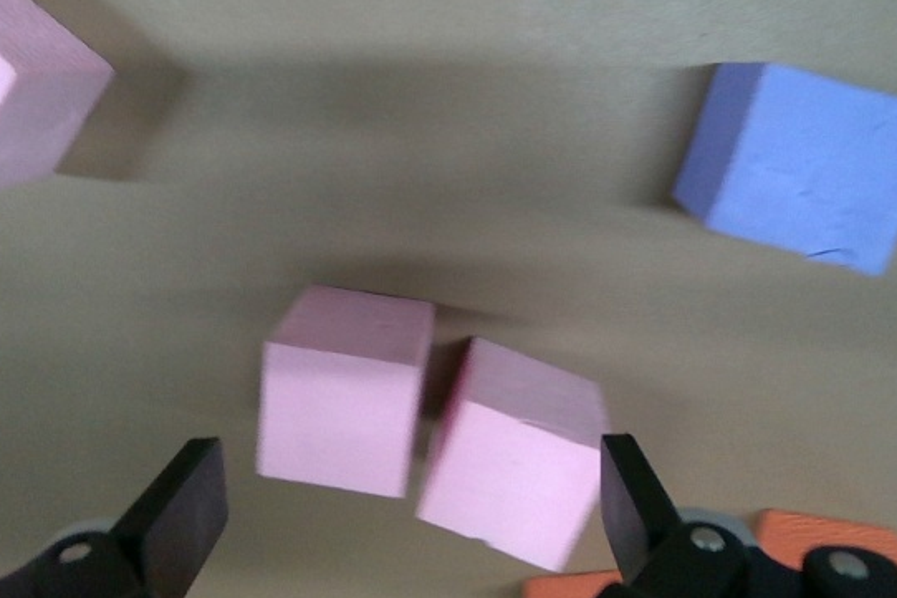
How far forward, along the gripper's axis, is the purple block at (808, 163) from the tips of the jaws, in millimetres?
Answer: 56
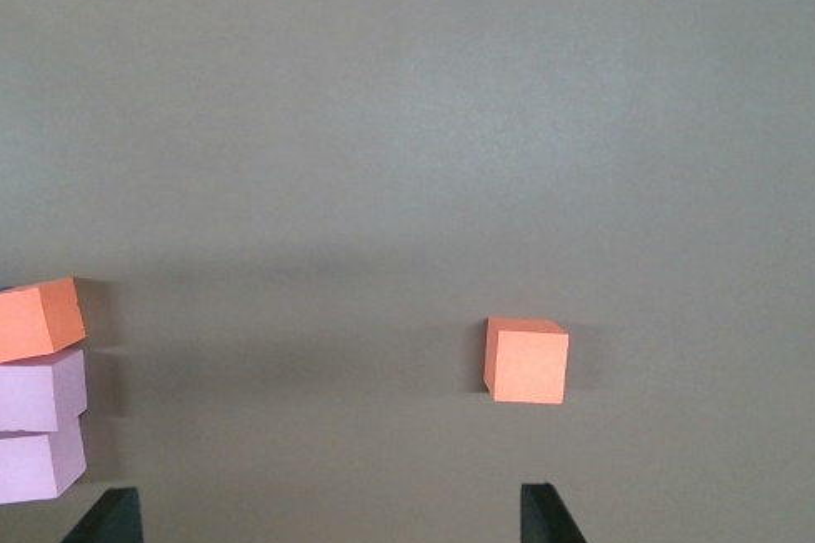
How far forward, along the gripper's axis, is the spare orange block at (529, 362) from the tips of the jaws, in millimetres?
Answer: 374
